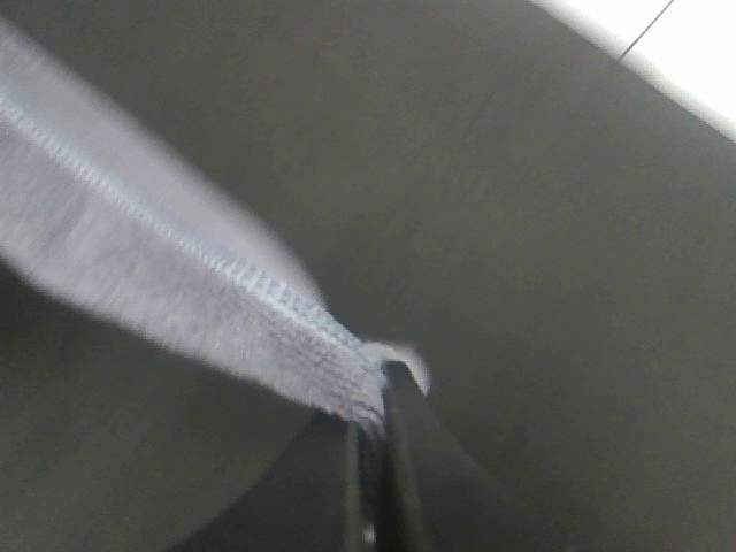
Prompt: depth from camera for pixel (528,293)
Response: 46.0 centimeters

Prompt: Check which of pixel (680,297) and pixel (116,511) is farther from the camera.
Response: pixel (680,297)

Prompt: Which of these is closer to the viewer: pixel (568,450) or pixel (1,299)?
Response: pixel (1,299)

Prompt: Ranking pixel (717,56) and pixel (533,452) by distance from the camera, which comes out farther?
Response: pixel (717,56)

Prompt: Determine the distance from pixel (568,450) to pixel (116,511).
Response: 29.0 centimeters

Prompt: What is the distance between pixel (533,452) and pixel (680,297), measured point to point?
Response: 21.2 centimeters

